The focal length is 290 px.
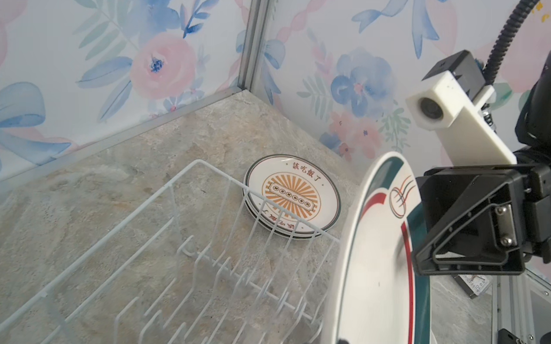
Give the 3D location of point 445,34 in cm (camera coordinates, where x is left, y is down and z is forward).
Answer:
(-31.4, -23.7, 51.3)

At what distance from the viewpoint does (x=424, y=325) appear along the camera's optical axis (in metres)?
0.187

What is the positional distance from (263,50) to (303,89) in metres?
0.132

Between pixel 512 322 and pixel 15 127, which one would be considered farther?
pixel 512 322

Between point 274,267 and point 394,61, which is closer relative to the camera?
point 274,267

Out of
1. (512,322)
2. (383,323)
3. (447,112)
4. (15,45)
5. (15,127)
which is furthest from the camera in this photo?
(512,322)

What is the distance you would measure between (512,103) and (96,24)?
68.2 centimetres

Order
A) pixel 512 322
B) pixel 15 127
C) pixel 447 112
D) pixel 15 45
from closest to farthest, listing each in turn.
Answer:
pixel 447 112 → pixel 15 45 → pixel 15 127 → pixel 512 322

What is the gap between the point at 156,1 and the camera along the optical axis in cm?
51.1

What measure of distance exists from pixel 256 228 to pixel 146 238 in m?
0.156

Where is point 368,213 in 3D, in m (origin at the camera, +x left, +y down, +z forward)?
(-0.047, 0.020, 0.142)

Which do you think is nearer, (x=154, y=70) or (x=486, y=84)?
(x=486, y=84)

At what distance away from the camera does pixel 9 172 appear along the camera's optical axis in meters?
0.464

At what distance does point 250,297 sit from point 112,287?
167 millimetres

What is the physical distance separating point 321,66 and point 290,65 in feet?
0.277

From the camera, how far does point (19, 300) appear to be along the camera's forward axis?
13.75 inches

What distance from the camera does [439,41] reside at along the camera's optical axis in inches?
20.60

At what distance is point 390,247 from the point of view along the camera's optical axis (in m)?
0.163

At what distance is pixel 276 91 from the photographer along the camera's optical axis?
0.785 m

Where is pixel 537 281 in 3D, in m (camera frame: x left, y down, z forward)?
(-0.599, 0.234, 0.572)

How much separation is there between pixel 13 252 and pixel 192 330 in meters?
0.221

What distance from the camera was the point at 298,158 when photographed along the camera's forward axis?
0.589m

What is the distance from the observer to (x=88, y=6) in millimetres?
440
